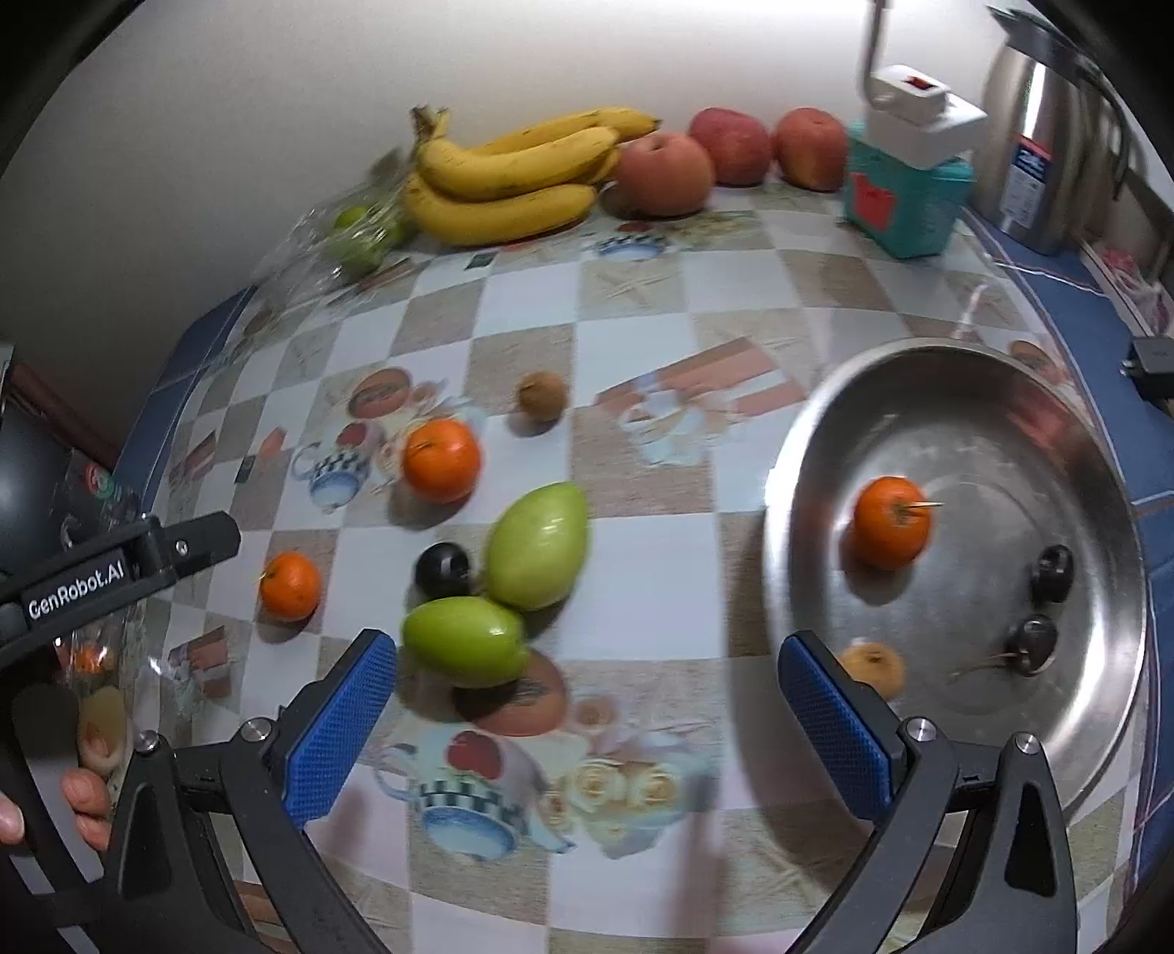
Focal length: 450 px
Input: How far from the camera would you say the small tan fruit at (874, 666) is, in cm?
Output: 13
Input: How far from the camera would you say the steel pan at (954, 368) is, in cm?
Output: 16
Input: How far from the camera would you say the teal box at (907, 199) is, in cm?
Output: 18
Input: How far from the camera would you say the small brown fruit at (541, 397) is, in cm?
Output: 21
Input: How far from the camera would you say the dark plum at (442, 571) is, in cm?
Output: 18
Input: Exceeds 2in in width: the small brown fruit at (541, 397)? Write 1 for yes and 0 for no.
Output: 0
